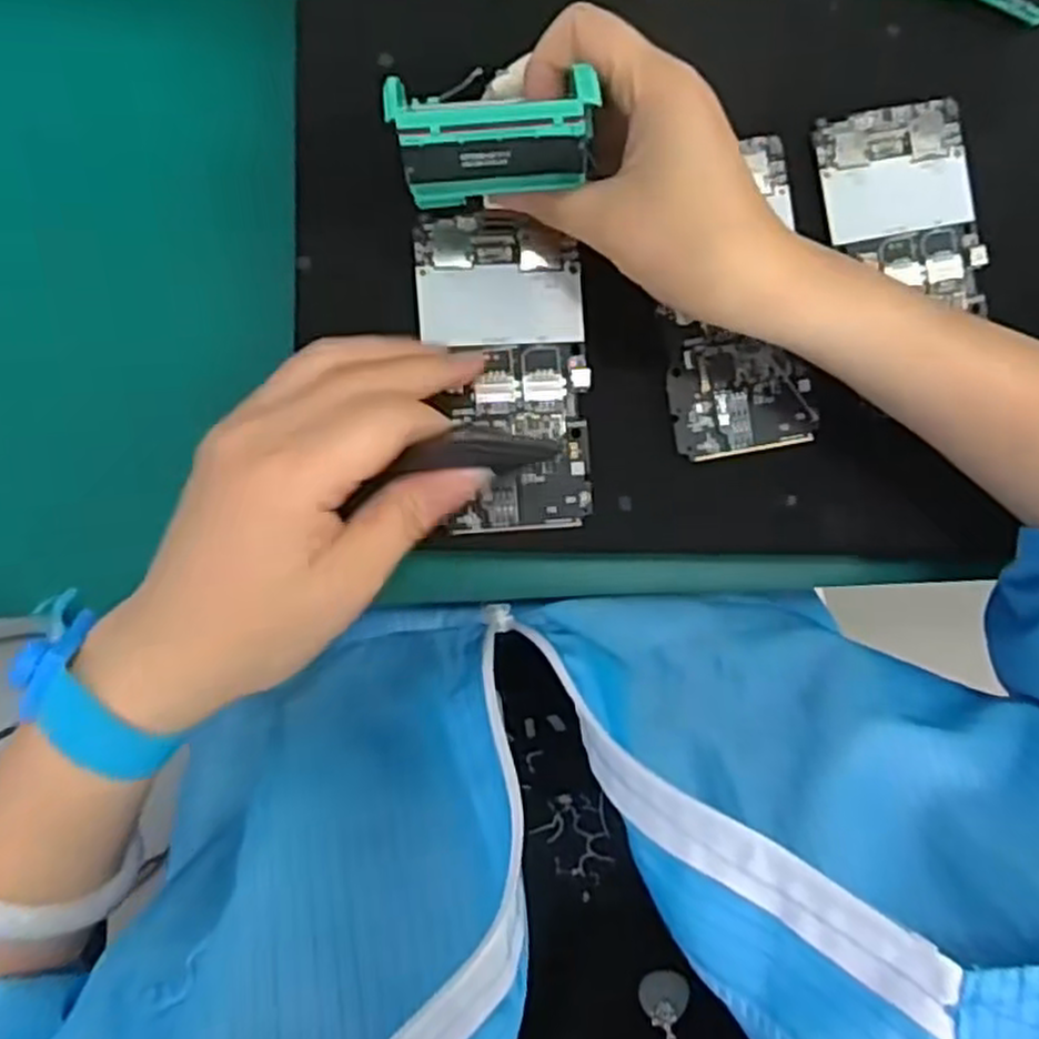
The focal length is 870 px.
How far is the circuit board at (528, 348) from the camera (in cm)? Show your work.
Endpoints: (493, 211), (522, 531)
Physical size ≈ 13.4 cm
Size in pixels = √((522 − 493)² + (531 − 211)²) = 321 px
Distance from the camera = focal length × physical size ÷ size in pixels = 870 × 13.4 ÷ 321 = 36.3 cm
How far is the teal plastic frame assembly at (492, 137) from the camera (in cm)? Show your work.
Endpoints: (384, 119), (602, 105)
Physical size ≈ 7.4 cm
Size in pixels = √((602 − 384)² + (119 − 105)²) = 218 px
Distance from the camera = focal length × physical size ÷ size in pixels = 870 × 7.4 ÷ 218 = 29.5 cm
